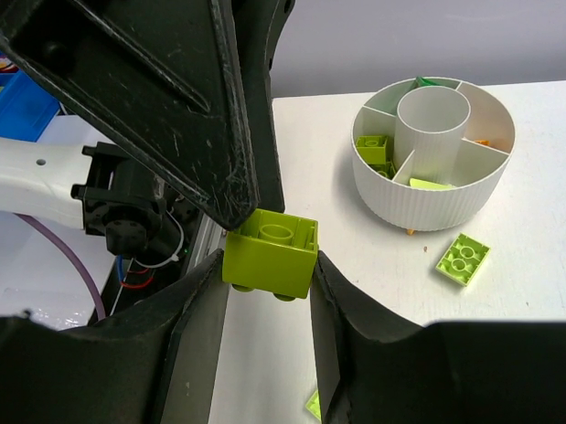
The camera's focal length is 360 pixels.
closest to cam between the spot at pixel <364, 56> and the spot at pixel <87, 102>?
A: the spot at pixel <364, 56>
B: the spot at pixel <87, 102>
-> B
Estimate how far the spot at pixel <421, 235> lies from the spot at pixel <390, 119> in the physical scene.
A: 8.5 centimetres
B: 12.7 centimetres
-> B
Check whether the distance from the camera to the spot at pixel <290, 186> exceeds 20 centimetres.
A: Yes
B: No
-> A
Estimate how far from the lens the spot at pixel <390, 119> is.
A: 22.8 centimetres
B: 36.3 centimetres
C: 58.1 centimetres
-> B
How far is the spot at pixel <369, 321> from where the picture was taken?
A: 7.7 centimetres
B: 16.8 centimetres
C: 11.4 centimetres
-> A
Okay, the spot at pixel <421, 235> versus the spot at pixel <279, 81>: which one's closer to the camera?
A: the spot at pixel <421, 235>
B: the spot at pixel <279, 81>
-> A
